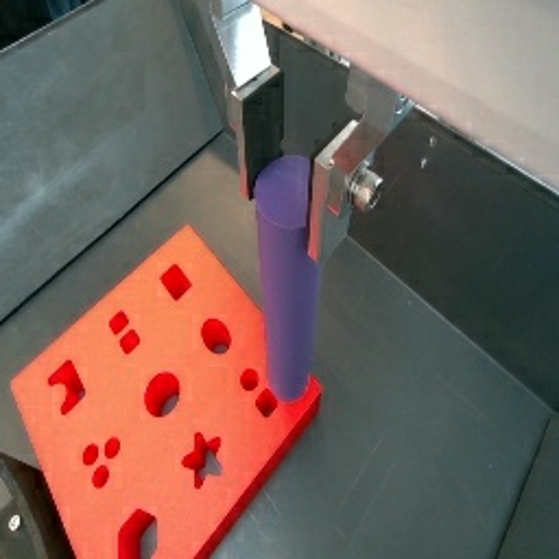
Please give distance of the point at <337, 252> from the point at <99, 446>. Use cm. 32 centimetres.
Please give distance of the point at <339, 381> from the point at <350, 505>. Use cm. 10 centimetres.
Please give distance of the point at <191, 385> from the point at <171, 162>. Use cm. 30 centimetres.
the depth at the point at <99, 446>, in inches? 12 inches.
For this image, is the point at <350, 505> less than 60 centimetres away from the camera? Yes.
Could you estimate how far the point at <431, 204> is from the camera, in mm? 349 millimetres.
